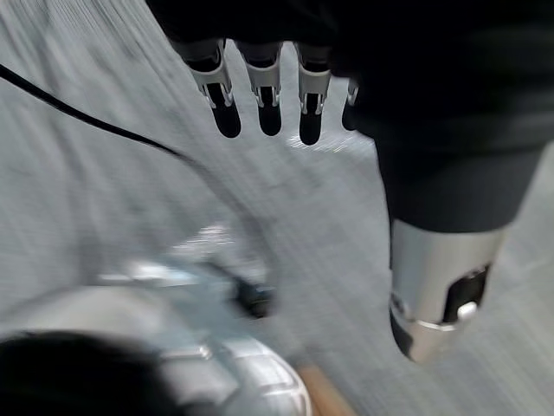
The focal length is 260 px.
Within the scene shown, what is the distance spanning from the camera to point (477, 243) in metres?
0.081

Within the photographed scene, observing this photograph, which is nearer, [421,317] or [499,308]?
[421,317]

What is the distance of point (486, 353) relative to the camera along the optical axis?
55.9 cm

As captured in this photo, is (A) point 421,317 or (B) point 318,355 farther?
(B) point 318,355

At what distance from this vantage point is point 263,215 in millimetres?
676

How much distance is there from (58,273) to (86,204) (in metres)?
0.173

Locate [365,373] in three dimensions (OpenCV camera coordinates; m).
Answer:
(0.178, 0.341, 0.572)

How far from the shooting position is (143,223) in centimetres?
66.8

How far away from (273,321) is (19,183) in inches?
28.27

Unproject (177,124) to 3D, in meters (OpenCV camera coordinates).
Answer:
(-0.307, -0.263, 0.752)

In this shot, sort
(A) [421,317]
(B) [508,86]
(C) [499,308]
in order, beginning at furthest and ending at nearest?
(C) [499,308], (A) [421,317], (B) [508,86]

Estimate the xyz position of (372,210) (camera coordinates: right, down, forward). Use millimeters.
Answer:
(230, -15, 679)

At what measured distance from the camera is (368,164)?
720 mm

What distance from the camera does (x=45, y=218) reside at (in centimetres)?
63.6

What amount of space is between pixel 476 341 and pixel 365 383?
0.256m

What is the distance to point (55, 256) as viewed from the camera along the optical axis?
0.613 m

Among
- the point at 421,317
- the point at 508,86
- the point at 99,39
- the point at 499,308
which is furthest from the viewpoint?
the point at 99,39

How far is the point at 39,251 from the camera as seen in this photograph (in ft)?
1.997

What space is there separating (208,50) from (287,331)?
1.880ft

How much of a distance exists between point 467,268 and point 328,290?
557mm

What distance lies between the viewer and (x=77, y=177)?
2.246 ft

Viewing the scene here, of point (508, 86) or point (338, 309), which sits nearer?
point (508, 86)

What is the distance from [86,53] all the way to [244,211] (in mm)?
714
